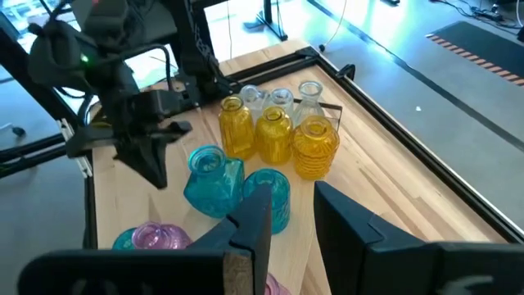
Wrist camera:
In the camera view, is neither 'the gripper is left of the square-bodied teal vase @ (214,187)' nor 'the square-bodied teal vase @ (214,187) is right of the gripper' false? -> No
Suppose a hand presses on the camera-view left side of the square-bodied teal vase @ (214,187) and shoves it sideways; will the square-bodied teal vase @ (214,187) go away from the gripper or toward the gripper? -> Toward the gripper
